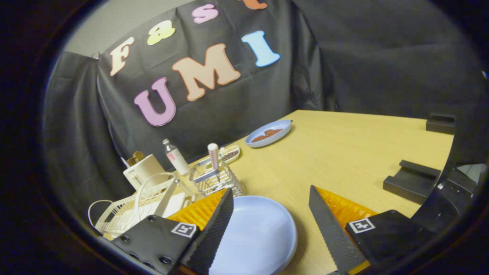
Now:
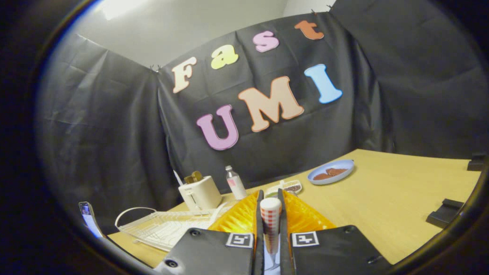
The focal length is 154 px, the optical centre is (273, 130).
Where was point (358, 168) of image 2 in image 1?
[296, 127]
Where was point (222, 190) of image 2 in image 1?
[169, 169]
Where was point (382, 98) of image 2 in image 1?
[323, 62]
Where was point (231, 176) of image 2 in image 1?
[169, 150]
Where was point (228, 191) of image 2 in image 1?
[173, 168]
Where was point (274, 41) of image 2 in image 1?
[213, 12]
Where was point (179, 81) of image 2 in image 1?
[116, 63]
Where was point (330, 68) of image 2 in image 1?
[269, 34]
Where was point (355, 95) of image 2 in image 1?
[294, 58]
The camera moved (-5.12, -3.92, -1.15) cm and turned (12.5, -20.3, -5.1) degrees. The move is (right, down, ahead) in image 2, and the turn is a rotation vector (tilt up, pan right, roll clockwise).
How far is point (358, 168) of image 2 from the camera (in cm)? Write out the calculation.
Same point in image 1: (296, 127)
Lens distortion: too large to triangulate
Depth ≈ 52.8 cm
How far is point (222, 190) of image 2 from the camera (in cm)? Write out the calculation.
Same point in image 1: (169, 169)
Lens distortion: too large to triangulate
Depth ≈ 100.1 cm
